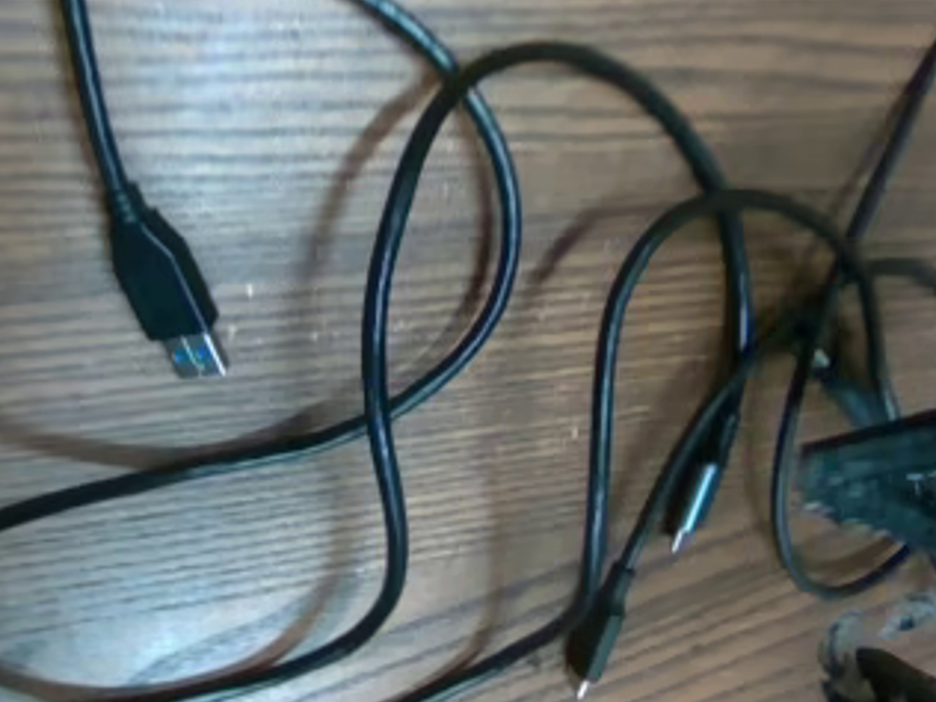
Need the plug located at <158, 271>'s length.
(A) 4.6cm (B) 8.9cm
(A) 4.6cm

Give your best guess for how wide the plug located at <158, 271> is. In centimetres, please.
1.7cm

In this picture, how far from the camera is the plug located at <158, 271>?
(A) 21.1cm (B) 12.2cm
(A) 21.1cm

